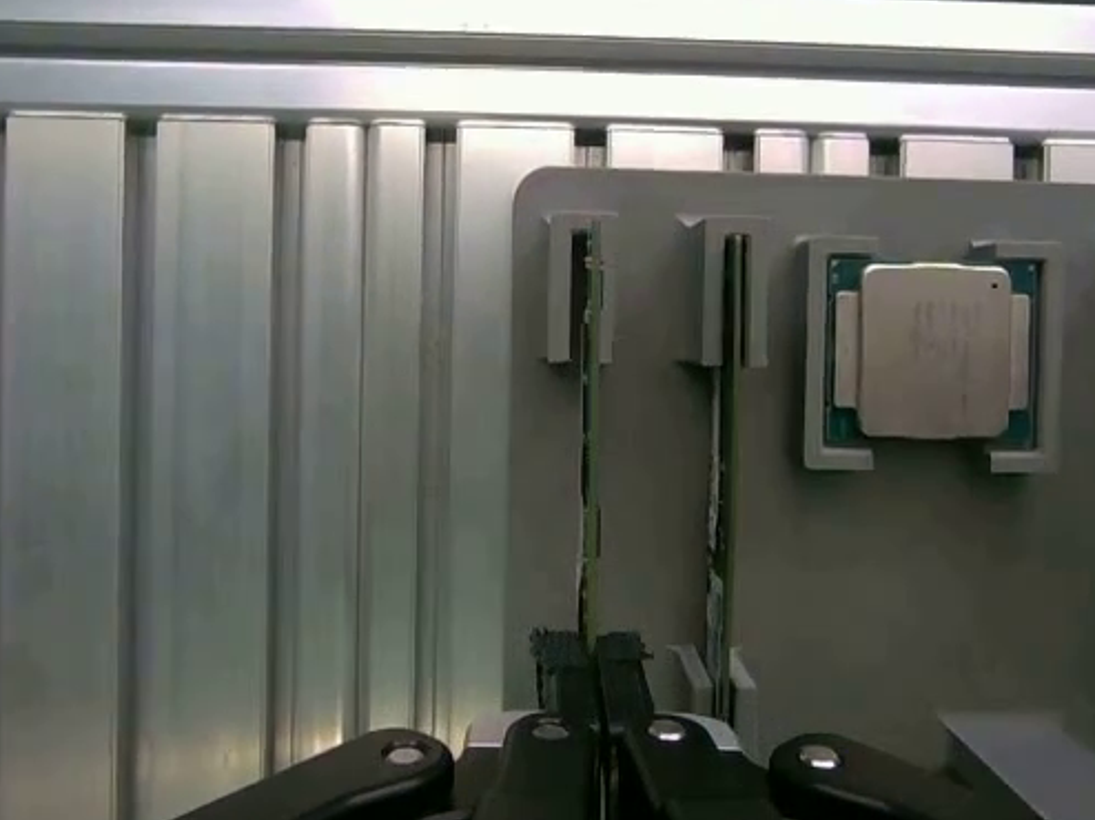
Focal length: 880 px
If a tool must reach the grey end bracket at pixel (564, 224) from the side not facing the square silver-capped processor at pixel (934, 344), is that right or left, from the camera's view?
Left
Consider two statements: the square silver-capped processor at pixel (934, 344) is to the right of the grey end bracket at pixel (564, 224), and the square silver-capped processor at pixel (934, 344) is to the left of the grey end bracket at pixel (564, 224). Which statement holds, the first claim or the second claim?
The first claim
